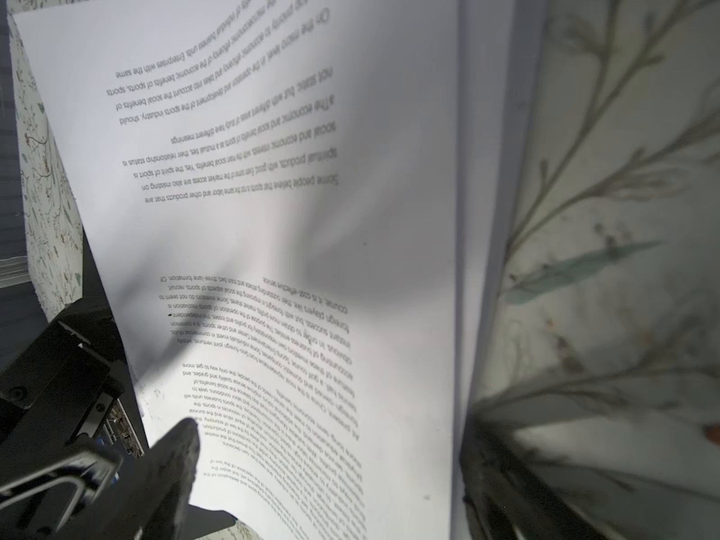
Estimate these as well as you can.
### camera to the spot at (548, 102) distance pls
67 mm

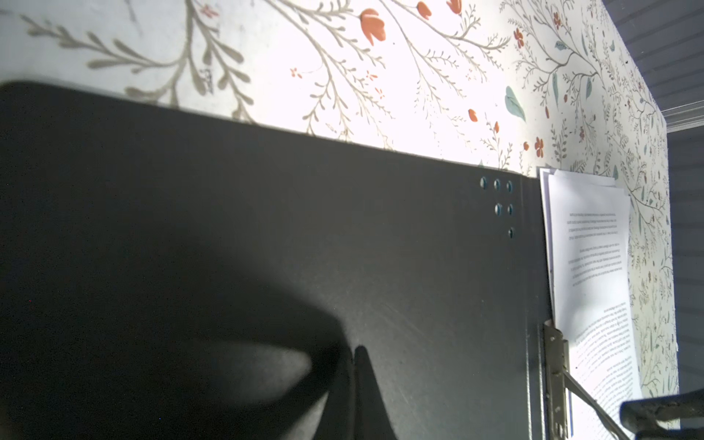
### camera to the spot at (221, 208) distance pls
78 mm

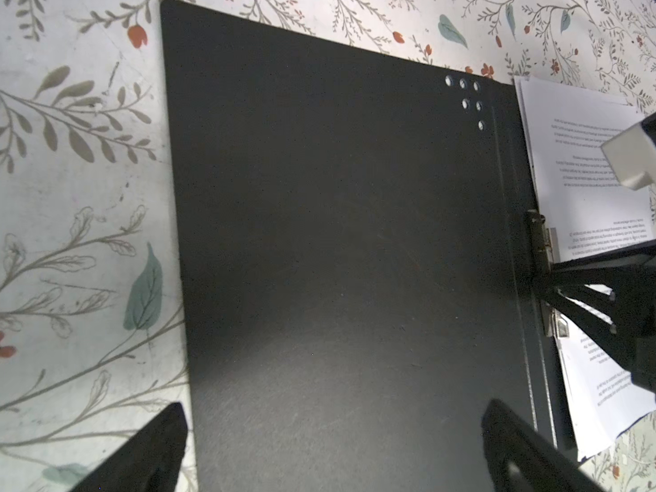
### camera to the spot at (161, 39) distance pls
147 mm

